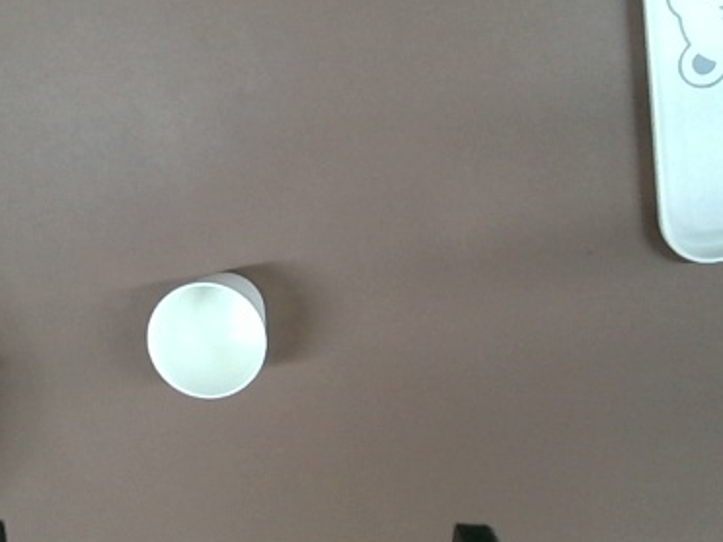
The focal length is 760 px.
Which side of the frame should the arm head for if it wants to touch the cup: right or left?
left
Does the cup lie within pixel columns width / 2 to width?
no
